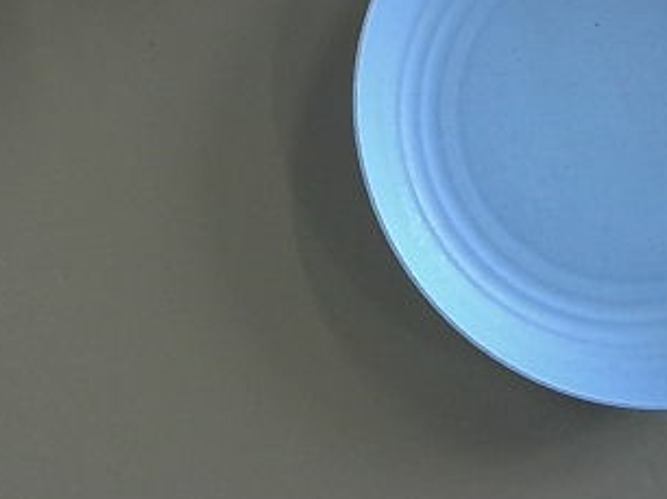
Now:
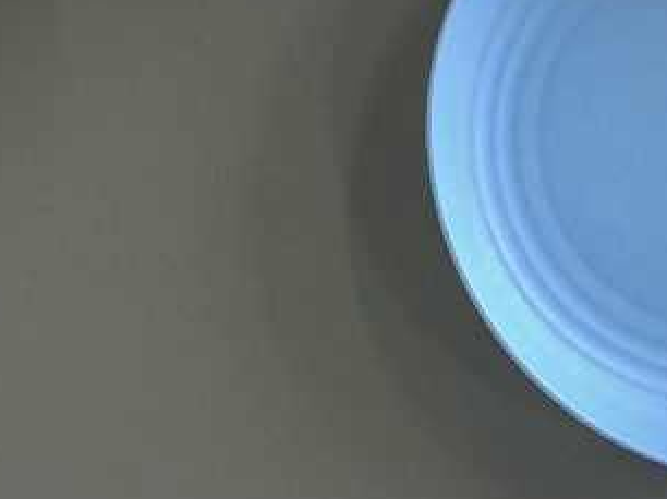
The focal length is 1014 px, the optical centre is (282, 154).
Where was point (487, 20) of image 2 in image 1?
[407, 15]
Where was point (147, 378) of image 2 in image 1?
[119, 343]
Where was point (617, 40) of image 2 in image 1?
[527, 29]
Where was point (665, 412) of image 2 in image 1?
[580, 357]
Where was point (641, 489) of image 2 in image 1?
[564, 427]
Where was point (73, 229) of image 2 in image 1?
[48, 214]
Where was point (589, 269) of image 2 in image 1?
[509, 232]
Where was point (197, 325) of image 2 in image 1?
[162, 295]
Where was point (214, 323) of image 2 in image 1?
[177, 293]
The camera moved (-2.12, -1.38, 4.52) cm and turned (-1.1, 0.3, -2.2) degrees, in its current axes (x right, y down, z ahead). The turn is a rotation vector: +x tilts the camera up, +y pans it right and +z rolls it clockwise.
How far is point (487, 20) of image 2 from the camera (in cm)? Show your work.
In image 1: (407, 15)
Lens distortion: small
With the camera's turn undone = (407, 15) rotated by (1.1, -0.3, 2.2) degrees = (408, 0)
Shift in x = 408 - 487 = -79 px
Pixels from centre = 408 - 282 = 126 px
Depth = (focal length × move right - pixels from centre × move ahead) / shift = (1014 × (-2.12) - 126 × 4.52) / (-79) = (-2149.68 - 569.52) / (-79) = -2719.2 / (-79) = 34.4 cm
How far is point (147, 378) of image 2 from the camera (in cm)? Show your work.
In image 1: (119, 343)
Lens distortion: small
With the camera's turn undone = (119, 343) rotated by (1.1, -0.3, 2.2) degrees = (107, 317)
Shift in y = 317 - 378 = -61 px
Pixels from centre = 317 - 154 = 163 px
Depth = (focal length × move down - pixels from centre × move ahead) / shift = (1014 × (-1.38) - 163 × 4.52) / (-61) = (-1399.32 - 736.76) / (-61) = -2136.08 / (-61) = 35.0 cm
